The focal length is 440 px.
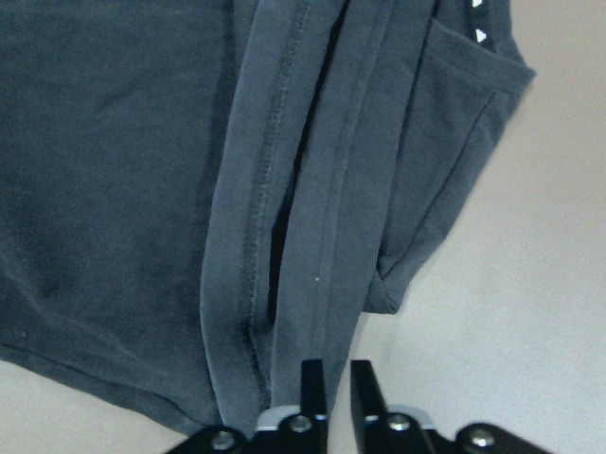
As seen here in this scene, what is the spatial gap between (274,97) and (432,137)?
8.5 centimetres

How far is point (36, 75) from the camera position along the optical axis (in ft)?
0.62

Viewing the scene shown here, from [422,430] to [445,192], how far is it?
13.9 centimetres

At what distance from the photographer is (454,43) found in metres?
0.23

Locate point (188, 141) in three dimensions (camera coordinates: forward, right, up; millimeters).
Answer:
(200, -53, 39)

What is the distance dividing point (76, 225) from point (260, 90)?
0.324ft

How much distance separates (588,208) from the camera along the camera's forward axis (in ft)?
0.76

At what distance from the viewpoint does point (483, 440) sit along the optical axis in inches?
3.92

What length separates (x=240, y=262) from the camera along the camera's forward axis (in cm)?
18.4

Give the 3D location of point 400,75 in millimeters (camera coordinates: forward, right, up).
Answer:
(221, 48, 76)

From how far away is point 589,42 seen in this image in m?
0.26

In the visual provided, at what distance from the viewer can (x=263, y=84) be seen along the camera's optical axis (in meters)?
0.20

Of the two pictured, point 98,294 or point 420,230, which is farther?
point 420,230

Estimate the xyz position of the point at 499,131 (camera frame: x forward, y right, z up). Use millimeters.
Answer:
(229, 102, 49)

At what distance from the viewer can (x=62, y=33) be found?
0.19 m

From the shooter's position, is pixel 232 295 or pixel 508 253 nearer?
pixel 232 295

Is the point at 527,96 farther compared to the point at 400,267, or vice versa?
the point at 527,96

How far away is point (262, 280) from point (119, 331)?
6.3 centimetres

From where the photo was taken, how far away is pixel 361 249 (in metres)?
0.20

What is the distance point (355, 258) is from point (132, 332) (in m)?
0.10

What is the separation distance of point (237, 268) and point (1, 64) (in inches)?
5.31
